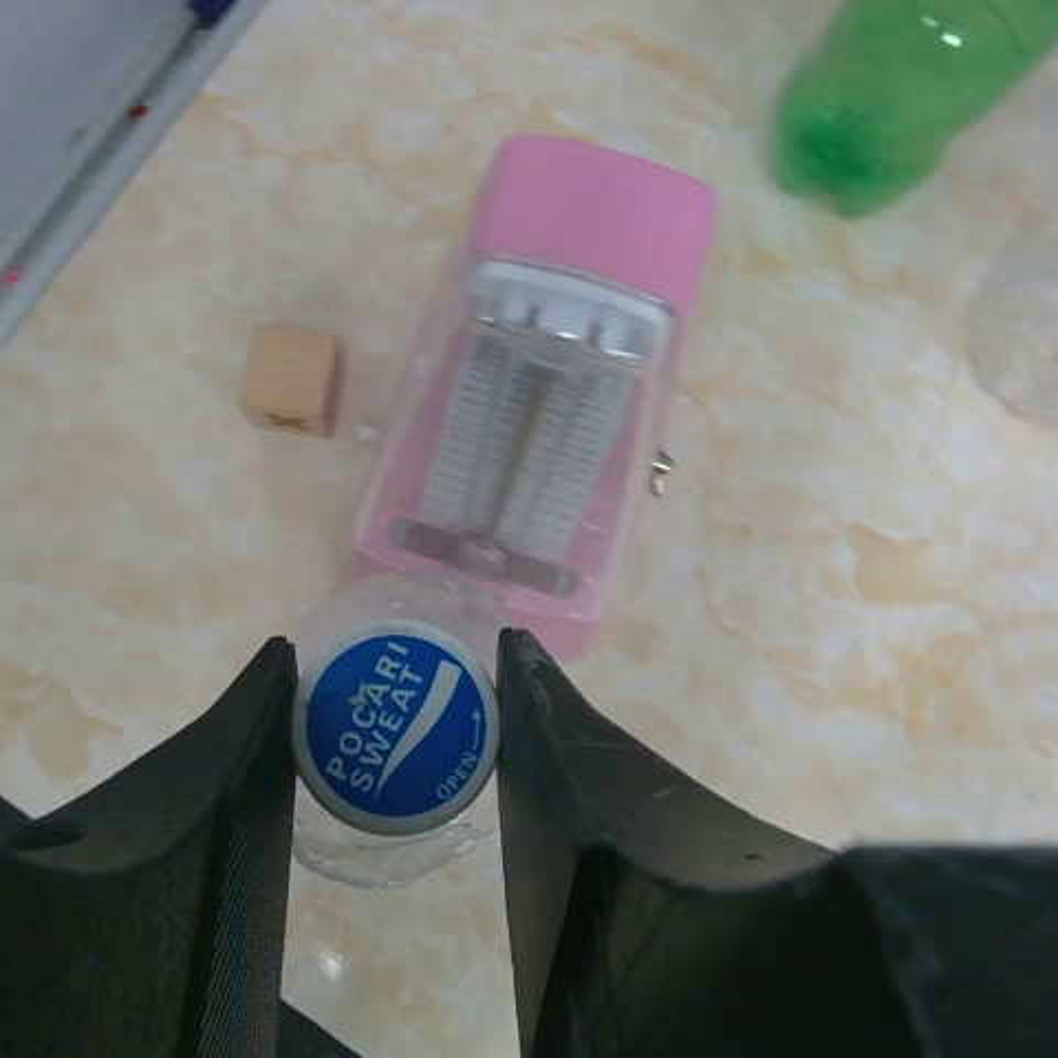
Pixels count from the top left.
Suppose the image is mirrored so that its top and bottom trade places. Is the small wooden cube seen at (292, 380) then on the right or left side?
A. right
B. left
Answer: B. left
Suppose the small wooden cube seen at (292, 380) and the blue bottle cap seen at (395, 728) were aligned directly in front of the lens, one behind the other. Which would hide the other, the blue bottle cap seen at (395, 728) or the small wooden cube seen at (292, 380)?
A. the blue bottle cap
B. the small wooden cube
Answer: A. the blue bottle cap
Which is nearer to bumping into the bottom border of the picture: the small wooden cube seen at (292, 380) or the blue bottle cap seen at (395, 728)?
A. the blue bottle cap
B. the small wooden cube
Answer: A. the blue bottle cap
